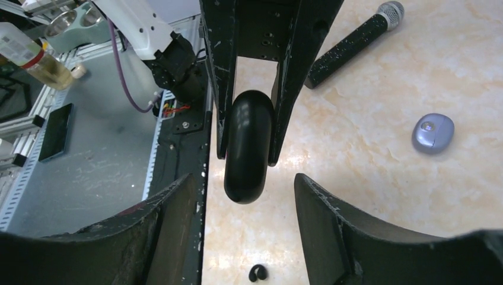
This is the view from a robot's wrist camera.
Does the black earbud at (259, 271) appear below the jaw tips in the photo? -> yes
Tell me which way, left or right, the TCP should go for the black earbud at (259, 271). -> right
